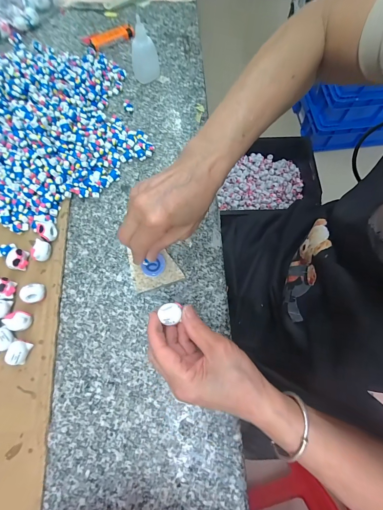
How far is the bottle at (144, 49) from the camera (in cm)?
44.0
